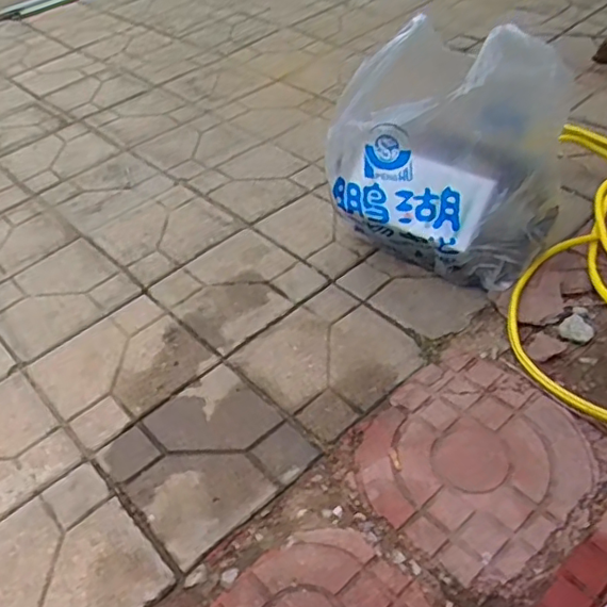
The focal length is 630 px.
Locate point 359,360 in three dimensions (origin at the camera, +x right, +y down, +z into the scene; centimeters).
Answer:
(8.4, 8.6, 95.8)

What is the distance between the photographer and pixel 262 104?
159.1cm

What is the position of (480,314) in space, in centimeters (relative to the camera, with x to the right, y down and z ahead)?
(27.7, 1.7, 99.0)

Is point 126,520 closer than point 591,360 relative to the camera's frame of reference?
Yes

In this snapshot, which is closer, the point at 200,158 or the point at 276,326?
the point at 276,326

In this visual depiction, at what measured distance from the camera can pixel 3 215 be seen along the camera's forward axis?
52.31 inches

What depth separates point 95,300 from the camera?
1.11 m

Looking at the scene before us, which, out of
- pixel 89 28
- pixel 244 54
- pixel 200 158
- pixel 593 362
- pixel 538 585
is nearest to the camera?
pixel 538 585

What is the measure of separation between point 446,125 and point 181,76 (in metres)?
1.08

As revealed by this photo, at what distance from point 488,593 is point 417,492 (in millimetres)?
139

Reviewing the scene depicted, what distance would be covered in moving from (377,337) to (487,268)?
20.1 cm

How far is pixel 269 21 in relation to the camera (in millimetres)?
1975

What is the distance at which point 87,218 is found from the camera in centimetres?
128.7

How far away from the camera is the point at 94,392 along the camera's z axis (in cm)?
96.6

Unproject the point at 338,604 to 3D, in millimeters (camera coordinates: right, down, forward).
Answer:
(38, 331, 699)

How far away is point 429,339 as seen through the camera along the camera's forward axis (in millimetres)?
962

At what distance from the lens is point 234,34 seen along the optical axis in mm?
1918

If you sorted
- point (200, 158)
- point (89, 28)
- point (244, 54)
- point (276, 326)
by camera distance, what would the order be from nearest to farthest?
point (276, 326) → point (200, 158) → point (244, 54) → point (89, 28)

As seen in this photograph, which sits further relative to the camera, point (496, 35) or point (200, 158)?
point (200, 158)

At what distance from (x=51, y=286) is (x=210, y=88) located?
0.80 meters

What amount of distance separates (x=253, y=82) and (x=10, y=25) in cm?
105.3

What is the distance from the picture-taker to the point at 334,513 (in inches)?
31.06

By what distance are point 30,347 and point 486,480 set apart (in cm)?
74.1
